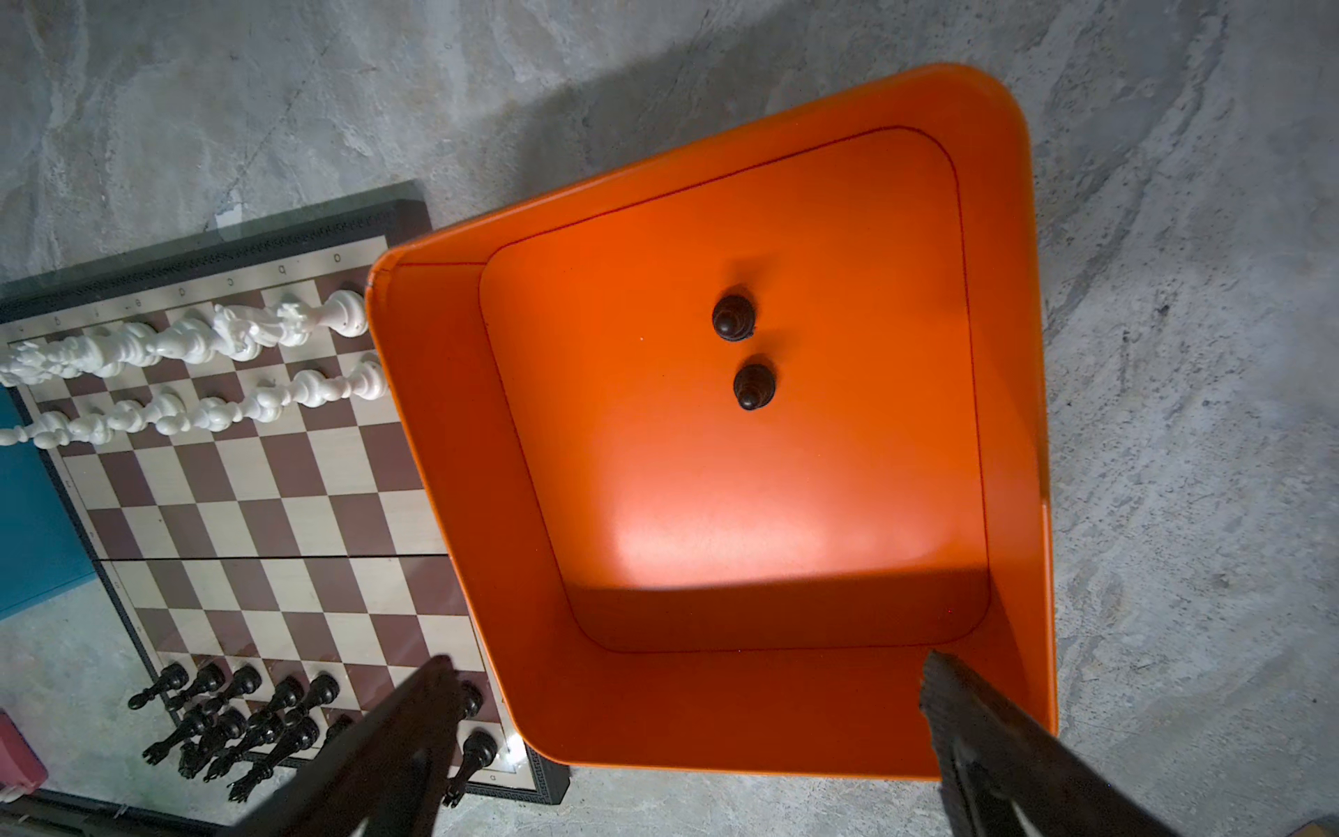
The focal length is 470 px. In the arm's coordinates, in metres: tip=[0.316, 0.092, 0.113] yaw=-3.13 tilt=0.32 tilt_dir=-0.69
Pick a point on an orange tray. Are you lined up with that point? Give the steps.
Orange tray: pixel (722, 568)
Going straight down, the gripper lands at: (744, 476)
Error right in the picture ≈ -0.008 m
Error up in the picture ≈ -0.041 m
Picture right, in the arm's axes = (cos(yaw), sin(yaw)) = (cos(-3.13), sin(-3.13)) = (-1.000, -0.012)
Picture up, in the arm's axes = (-sin(yaw), cos(yaw)) = (0.012, -1.000)
Move = error right × picture right + error up × picture up = -0.008 × (-1.000, -0.012) + (-0.041) × (0.012, -1.000) = (0.008, 0.041) m
Goal = tip + move = (0.316, 0.092) + (0.008, 0.041) = (0.324, 0.133) m
Distance to move = √(0.008² + 0.041²) = 0.042 m
Lined up (within 0.02 m)? 0.042 ≥ 0.02, so no
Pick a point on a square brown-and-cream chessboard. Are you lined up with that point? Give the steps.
Square brown-and-cream chessboard: pixel (267, 550)
Going straight down, the gripper lands at: (744, 476)
Error right in the picture ≈ -0.252 m
Error up in the picture ≈ -0.058 m
Picture right, in the arm's axes = (cos(yaw), sin(yaw)) = (cos(-3.13), sin(-3.13)) = (-1.000, -0.012)
Picture up, in the arm's axes = (-sin(yaw), cos(yaw)) = (0.012, -1.000)
Move = error right × picture right + error up × picture up = -0.252 × (-1.000, -0.012) + (-0.058) × (0.012, -1.000) = (0.251, 0.061) m
Goal = tip + move = (0.316, 0.092) + (0.251, 0.061) = (0.567, 0.153) m
Distance to move = √(0.251² + 0.061²) = 0.258 m
Lined up (within 0.02 m)? 0.258 ≥ 0.02, so no
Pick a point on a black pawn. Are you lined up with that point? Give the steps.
Black pawn: pixel (206, 681)
Going straight down, the gripper lands at: (744, 476)
Error right in the picture ≈ -0.322 m
Error up in the picture ≈ -0.149 m
Picture right, in the arm's axes = (cos(yaw), sin(yaw)) = (cos(-3.13), sin(-3.13)) = (-1.000, -0.012)
Picture up, in the arm's axes = (-sin(yaw), cos(yaw)) = (0.012, -1.000)
Move = error right × picture right + error up × picture up = -0.322 × (-1.000, -0.012) + (-0.149) × (0.012, -1.000) = (0.320, 0.153) m
Goal = tip + move = (0.316, 0.092) + (0.320, 0.153) = (0.636, 0.245) m
Distance to move = √(0.320² + 0.153²) = 0.355 m
Lined up (within 0.02 m)? 0.355 ≥ 0.02, so no
